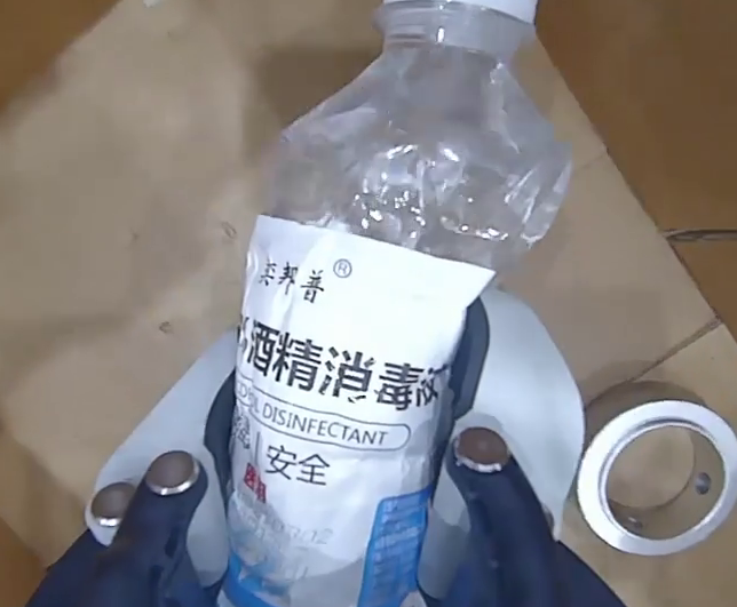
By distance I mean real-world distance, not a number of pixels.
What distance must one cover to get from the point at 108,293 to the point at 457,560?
0.133m

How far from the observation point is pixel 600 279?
0.566ft

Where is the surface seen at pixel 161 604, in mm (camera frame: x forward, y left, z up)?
(70, 27, -40)

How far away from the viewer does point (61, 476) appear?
0.176 m

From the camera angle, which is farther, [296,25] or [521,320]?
[296,25]

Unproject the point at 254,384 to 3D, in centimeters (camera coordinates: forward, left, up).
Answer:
(10.9, 2.3, -1.7)

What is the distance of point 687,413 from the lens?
0.161m

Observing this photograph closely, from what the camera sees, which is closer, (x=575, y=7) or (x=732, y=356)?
(x=575, y=7)

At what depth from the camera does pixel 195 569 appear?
0.082 meters

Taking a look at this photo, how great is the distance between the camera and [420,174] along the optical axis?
96 mm

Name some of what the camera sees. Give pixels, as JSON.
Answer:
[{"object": "metal ring", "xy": [662, 464]}]

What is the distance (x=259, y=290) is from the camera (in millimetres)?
109

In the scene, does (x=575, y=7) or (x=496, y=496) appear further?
(x=575, y=7)

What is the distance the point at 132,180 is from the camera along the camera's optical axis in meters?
0.165

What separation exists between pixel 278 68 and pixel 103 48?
0.053 meters

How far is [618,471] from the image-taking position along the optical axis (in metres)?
0.182

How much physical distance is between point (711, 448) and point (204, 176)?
17.5 cm

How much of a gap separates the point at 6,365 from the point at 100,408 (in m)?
0.033
